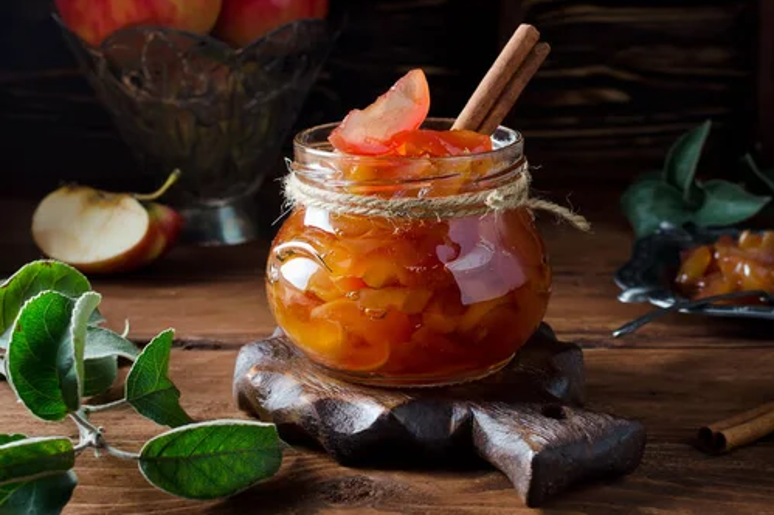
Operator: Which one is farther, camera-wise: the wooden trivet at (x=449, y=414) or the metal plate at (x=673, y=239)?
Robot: The metal plate.
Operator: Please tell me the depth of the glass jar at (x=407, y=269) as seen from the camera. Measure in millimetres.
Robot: Somewhere near 528 millimetres.
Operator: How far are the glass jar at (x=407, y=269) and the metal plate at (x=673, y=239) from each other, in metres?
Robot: The distance is about 0.204 metres.
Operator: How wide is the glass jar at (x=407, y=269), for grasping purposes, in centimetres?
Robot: Close to 8.5 centimetres.
